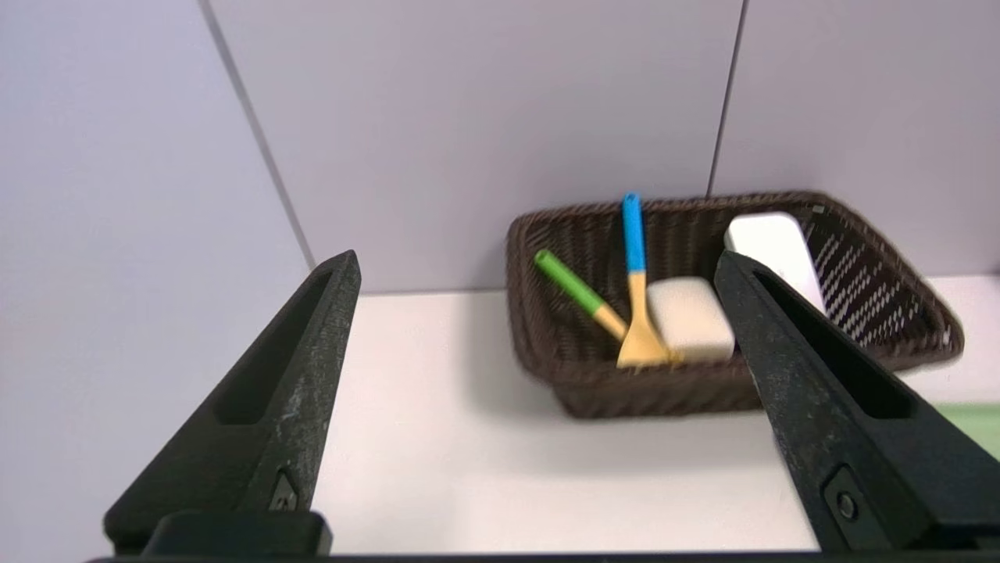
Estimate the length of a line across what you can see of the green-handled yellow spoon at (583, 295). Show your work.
Real size ≈ 10.7 cm
Edge pixels: (537, 252), (624, 334)
Size in the image = √((624 − 537)² + (334 − 252)²) = 120 px
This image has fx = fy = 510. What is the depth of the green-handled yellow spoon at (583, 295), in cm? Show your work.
Depth = focal length × real size ÷ size in the image = 510 × 10.7 ÷ 120 = 45.5 cm
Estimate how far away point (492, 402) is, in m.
0.438
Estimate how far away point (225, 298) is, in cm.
41.4
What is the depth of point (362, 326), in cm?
53.2
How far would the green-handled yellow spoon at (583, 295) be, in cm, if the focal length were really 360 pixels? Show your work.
Depth = focal length × real size ÷ size in the image = 360 × 10.7 ÷ 120 = 32.1 cm
